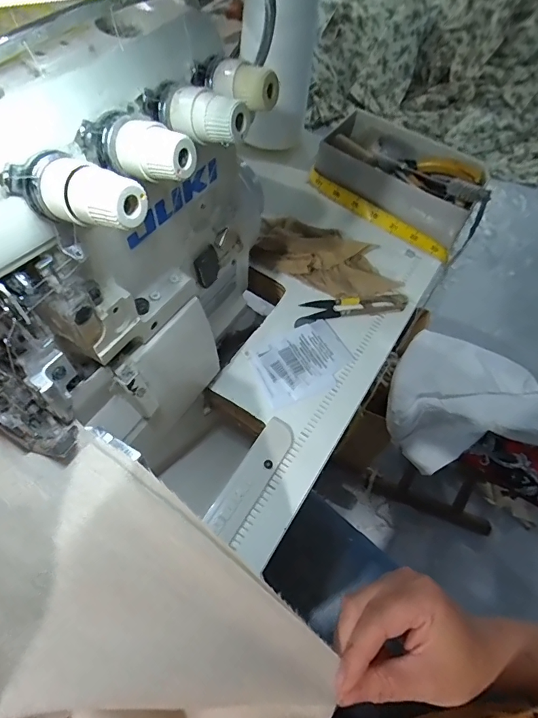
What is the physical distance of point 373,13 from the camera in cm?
178.3

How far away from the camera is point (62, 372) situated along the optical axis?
0.204 meters

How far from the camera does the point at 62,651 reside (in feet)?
0.582

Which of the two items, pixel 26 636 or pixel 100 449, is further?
pixel 100 449

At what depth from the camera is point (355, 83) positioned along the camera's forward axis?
192.4 cm

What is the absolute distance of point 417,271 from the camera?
45.8 cm

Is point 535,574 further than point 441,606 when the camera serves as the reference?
Yes

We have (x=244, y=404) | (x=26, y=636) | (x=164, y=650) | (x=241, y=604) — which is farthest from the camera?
(x=244, y=404)

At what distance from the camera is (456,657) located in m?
0.271

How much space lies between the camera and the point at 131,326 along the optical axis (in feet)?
0.771

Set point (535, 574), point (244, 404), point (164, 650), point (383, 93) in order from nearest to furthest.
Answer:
point (164, 650) < point (244, 404) < point (535, 574) < point (383, 93)

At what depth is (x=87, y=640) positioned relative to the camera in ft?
0.602

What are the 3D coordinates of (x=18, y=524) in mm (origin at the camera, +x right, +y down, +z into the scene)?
(-113, 75, 191)

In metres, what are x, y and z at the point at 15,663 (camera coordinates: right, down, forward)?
(-0.102, 0.122, 0.170)

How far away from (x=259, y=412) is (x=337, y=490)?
830 mm

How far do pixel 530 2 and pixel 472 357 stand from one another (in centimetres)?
181.7

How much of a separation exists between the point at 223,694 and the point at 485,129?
2.261 metres

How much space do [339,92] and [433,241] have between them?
1.753 meters

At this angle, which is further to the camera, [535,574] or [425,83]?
[425,83]

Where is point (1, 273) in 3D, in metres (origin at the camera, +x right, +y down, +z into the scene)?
(-0.103, -0.033, 0.164)

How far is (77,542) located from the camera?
192 mm

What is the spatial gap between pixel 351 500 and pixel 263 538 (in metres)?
0.859

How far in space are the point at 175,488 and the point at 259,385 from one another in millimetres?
148
